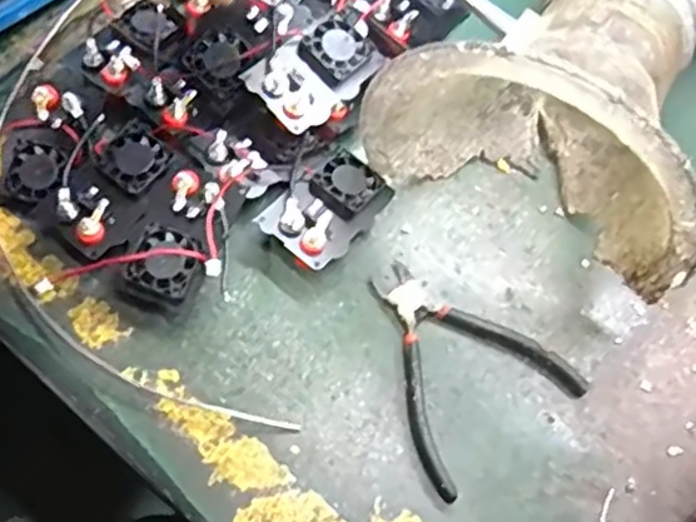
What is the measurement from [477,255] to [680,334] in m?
0.14

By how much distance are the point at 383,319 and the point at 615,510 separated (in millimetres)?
182

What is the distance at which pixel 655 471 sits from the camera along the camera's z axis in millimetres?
453

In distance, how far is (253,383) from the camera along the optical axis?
45.6 cm

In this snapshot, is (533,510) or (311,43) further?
(311,43)

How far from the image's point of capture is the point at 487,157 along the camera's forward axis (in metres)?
0.53

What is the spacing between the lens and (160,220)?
1.508 feet

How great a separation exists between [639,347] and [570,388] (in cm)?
6.1

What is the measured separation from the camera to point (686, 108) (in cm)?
57.0

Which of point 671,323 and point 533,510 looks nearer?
point 533,510

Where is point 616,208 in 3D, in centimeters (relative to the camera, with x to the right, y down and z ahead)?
(18.0, -3.5, 49.1)

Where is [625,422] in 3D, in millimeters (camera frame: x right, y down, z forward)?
(176, 103, 463)

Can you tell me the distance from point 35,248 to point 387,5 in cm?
30.4

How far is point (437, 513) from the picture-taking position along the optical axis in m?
0.43

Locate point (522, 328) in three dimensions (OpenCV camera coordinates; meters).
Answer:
(0.116, 0.045, 0.483)

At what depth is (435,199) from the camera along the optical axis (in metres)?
0.52

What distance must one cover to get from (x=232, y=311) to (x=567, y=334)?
0.733 ft

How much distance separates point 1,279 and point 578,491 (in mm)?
385

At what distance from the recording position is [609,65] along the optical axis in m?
0.41

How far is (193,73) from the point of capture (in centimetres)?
49.6
